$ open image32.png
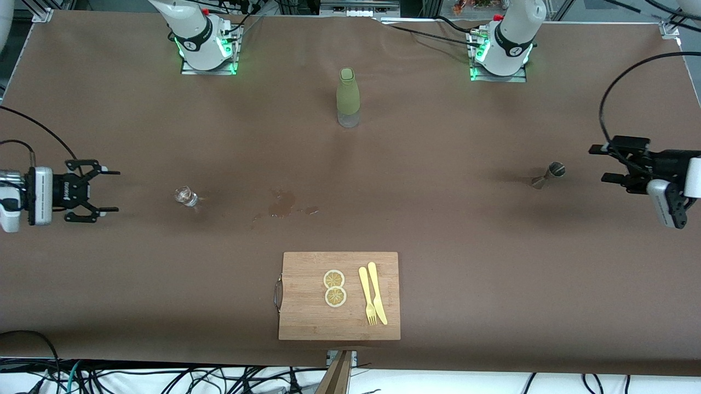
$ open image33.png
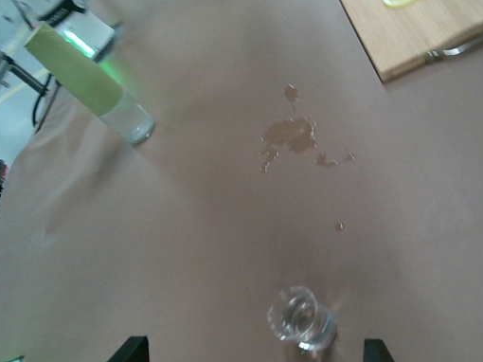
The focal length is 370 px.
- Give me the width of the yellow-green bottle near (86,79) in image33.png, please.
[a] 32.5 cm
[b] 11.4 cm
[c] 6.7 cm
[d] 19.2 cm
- [c] 6.7 cm
